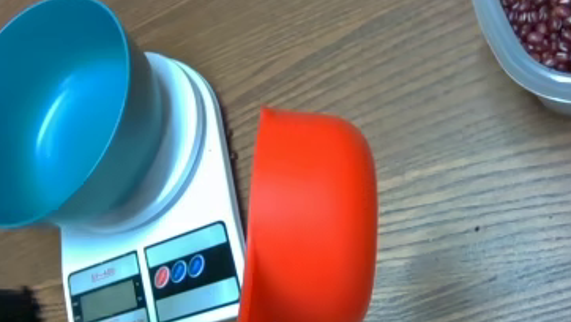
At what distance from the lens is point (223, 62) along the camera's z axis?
0.414 m

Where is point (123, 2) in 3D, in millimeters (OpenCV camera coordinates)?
(-155, -151, 488)

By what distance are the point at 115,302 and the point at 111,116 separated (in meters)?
0.140

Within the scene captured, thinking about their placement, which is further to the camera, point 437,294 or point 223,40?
point 223,40

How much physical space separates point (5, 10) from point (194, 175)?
1.229ft

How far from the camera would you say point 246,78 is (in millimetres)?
400

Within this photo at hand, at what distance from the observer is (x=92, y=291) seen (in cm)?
36.8

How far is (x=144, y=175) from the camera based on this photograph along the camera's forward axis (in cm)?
34.6

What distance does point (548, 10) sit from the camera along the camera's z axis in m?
0.280

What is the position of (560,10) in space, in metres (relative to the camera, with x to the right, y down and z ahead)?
(0.142, -0.077, 0.276)

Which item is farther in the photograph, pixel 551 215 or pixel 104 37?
pixel 104 37

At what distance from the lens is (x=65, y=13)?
353 millimetres

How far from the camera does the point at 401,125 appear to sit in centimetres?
33.8

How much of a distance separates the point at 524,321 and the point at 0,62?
38.2cm

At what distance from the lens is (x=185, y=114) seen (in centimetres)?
36.1

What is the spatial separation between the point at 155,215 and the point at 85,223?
4.8cm

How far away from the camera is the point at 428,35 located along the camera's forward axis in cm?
35.1

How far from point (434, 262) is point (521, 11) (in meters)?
0.145

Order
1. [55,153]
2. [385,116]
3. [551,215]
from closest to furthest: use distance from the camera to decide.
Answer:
[551,215] → [385,116] → [55,153]

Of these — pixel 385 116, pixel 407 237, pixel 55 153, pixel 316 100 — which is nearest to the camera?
pixel 407 237

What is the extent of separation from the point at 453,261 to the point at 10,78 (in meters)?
0.333

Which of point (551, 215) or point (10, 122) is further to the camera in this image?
point (10, 122)

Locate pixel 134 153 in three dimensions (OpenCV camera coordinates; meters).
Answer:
(-0.096, -0.004, 0.321)
